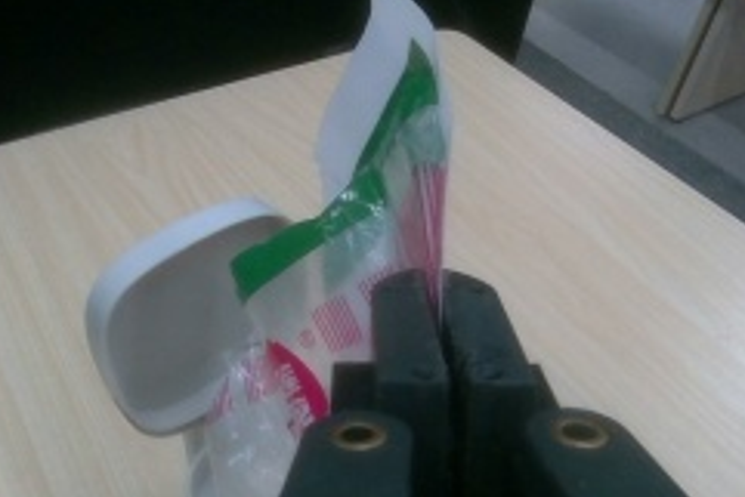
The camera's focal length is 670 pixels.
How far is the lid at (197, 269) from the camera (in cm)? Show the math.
Actual size ≈ 7.3 cm
Edge pixels: (118, 400), (242, 197)
Size in the image = √((242 - 118)² + (400 - 197)²) = 238 px
Distance from the camera = focal length · actual size / size in the image = 670 · 7.3 / 238 = 20.6 cm
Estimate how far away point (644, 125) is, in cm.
178.8
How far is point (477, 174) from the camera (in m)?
0.512
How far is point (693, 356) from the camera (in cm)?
40.8
